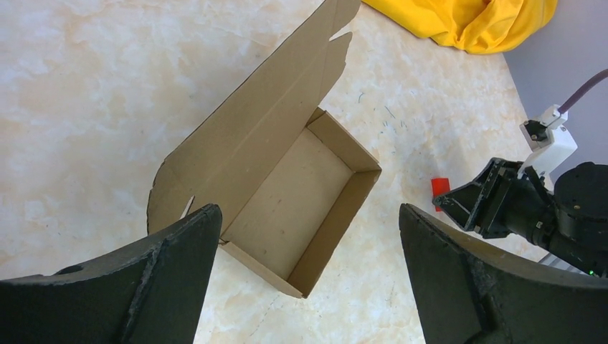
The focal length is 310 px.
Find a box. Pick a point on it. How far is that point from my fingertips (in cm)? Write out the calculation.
Where the fingertips would meet: pixel (309, 212), depth ≈ 14.9 cm
Box: pixel (317, 179), depth ≈ 38.6 cm
Ahead = object depth - fingertip depth = 38.6 - 14.9 = 23.7 cm
Right of the fingertips ≈ 1.1 cm
Down from the fingertips ≈ -1.0 cm
Total distance = √(ahead² + right² + down²) = √(23.7² + 1.1² + (-1.0)²) = 23.7 cm
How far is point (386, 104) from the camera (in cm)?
46.5
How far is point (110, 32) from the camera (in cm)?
31.1
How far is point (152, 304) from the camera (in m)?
0.09
